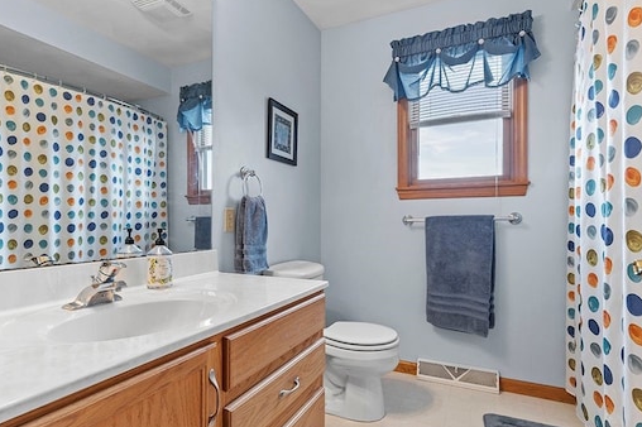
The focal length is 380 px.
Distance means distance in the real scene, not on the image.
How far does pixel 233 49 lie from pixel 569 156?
1.87 m

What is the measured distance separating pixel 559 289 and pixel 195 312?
204 cm

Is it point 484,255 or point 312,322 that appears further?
point 484,255

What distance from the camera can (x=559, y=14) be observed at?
7.31ft

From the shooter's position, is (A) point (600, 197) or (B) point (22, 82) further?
(A) point (600, 197)

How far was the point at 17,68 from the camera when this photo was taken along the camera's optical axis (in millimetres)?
962

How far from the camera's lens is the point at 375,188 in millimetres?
2627

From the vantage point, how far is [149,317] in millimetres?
1102

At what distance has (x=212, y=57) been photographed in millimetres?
1684

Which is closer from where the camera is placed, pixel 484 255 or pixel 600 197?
pixel 600 197

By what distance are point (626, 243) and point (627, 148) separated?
0.28m

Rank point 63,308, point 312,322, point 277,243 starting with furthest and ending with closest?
point 277,243 > point 312,322 > point 63,308

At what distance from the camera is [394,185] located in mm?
2575

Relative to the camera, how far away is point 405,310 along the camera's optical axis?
2.54 metres

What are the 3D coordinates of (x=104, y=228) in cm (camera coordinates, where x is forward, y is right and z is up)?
(122, -72, -5)

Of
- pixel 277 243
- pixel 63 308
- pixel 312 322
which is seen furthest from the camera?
pixel 277 243

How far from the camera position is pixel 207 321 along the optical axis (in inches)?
34.2

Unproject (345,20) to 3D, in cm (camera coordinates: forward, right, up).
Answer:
(267, 16, 133)

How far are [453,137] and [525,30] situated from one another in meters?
0.67

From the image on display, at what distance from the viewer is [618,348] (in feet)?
4.30

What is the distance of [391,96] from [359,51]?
41cm

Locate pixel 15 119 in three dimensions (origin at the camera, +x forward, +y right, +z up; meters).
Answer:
(0.96, -0.80, 0.25)

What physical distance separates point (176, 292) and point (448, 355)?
1.85 m
